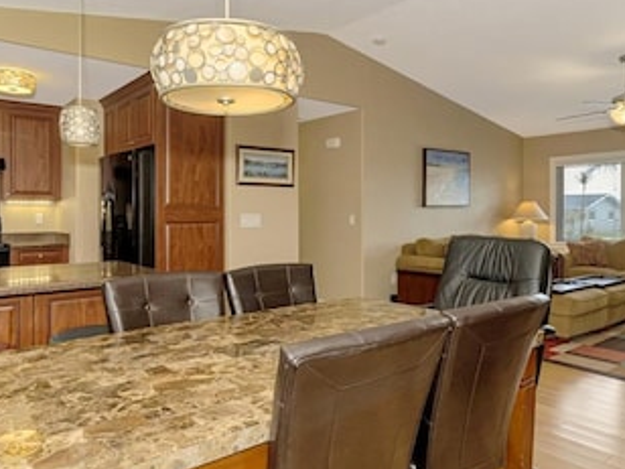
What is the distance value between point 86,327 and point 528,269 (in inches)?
84.6

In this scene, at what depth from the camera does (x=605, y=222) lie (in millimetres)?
7714

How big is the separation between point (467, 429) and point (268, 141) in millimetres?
3547

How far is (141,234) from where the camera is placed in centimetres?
408

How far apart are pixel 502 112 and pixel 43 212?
591 centimetres

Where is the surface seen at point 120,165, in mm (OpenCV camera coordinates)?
(-1645, -596, 4354)

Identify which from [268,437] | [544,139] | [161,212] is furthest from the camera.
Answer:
[544,139]

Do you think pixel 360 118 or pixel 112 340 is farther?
pixel 360 118

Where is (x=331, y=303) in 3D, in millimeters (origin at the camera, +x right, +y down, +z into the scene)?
(78, 314, 2499)

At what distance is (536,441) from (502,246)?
1.11 metres

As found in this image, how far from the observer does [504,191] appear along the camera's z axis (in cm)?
804

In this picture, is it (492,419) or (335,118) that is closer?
(492,419)

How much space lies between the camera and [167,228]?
404 cm

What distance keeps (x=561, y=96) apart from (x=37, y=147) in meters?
5.95

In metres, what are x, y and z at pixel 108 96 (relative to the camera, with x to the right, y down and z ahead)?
(-1.91, -1.29, 4.72)

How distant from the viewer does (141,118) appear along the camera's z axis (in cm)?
418

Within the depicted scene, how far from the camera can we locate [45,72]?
3985mm

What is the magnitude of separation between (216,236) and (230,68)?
10.5ft

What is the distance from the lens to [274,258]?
489 cm

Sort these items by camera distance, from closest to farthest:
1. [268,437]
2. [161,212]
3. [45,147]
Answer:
[268,437] < [161,212] < [45,147]

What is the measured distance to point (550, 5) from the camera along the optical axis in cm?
420

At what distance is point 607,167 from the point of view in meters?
7.64

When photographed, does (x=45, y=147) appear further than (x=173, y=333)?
Yes
